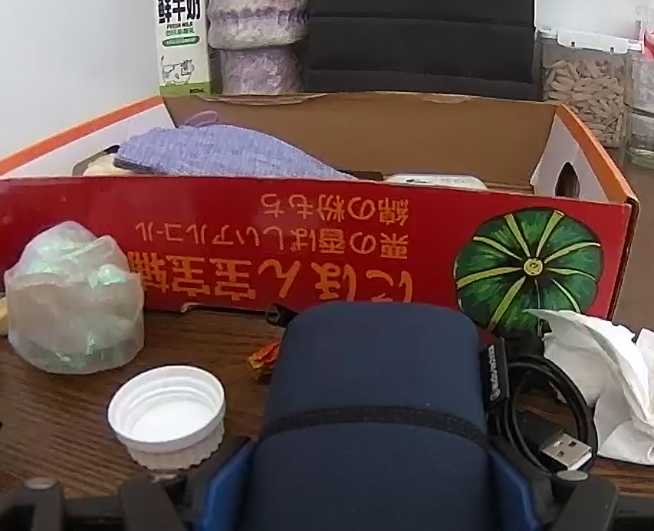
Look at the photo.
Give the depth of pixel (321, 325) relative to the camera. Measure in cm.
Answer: Pixel (321, 325) sits about 15.8 cm away.
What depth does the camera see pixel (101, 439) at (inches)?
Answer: Roughly 7.7 in.
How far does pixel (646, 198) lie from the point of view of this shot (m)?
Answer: 0.425 m or so.
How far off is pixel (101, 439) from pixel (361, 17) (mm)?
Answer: About 548 mm, straight-line.
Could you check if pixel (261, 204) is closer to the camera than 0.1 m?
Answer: No
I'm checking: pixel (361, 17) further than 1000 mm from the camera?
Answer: No
